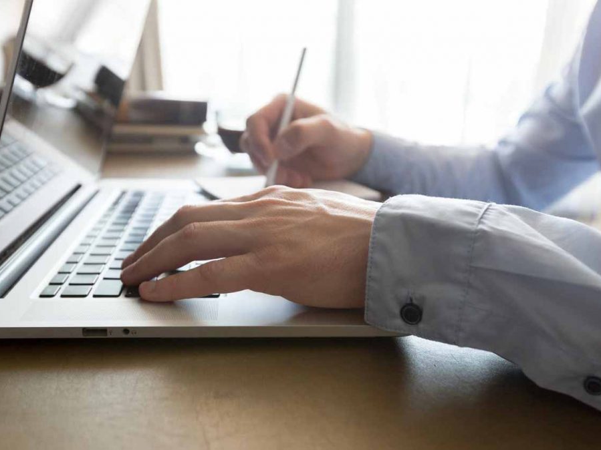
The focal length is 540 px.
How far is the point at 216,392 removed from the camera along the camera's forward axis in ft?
1.11

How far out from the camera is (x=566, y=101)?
83cm

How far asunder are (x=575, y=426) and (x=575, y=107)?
2.06 ft

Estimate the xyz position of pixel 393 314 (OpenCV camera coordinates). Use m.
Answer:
(0.07, 0.07, 0.40)

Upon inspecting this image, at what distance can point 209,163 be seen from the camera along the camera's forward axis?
3.74 ft

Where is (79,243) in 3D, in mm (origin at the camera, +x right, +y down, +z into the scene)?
(-239, 20, 575)

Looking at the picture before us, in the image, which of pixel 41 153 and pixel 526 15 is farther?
pixel 526 15

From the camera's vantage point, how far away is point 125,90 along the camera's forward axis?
55.4 inches

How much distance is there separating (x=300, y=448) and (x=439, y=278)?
18cm

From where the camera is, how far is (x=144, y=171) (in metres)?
1.04

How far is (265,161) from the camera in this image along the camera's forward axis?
2.97ft

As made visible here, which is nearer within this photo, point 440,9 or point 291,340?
point 291,340

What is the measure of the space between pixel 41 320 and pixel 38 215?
0.87 ft

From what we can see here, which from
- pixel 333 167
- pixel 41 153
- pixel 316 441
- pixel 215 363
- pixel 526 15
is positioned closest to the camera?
pixel 316 441

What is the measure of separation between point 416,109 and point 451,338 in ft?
5.32

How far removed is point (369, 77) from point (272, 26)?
0.39 meters

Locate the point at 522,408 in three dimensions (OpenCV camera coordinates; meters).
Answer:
(0.14, 0.12, 0.34)

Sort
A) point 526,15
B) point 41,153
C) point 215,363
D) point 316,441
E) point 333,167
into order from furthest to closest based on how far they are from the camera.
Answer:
point 526,15, point 333,167, point 41,153, point 215,363, point 316,441

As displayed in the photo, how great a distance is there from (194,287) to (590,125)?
0.57m

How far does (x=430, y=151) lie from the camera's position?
0.94m

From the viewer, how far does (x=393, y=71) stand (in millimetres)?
1888

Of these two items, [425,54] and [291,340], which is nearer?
[291,340]

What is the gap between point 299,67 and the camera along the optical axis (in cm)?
84
